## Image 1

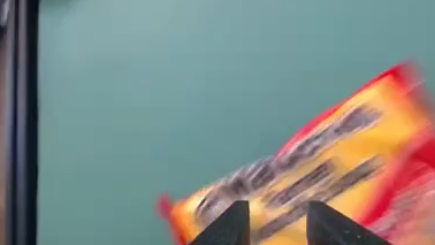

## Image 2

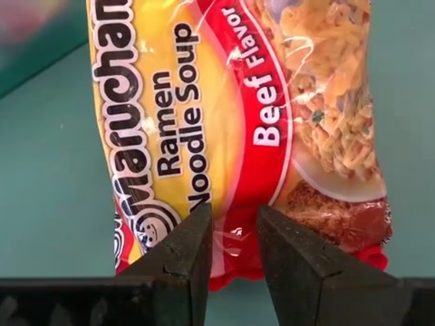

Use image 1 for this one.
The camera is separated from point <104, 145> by 264 mm.
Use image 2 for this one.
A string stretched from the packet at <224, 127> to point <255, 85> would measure 16 mm.
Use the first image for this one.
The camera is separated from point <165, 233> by 222 mm.
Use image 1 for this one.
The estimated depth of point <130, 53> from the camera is 281 mm.
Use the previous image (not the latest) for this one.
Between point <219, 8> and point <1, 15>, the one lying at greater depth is point <1, 15>.
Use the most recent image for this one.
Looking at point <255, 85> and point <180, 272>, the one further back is point <255, 85>.
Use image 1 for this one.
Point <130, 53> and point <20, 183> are 118 mm apart.
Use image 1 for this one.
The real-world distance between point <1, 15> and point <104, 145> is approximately 158 mm.
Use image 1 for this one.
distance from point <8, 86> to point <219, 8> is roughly 173 mm
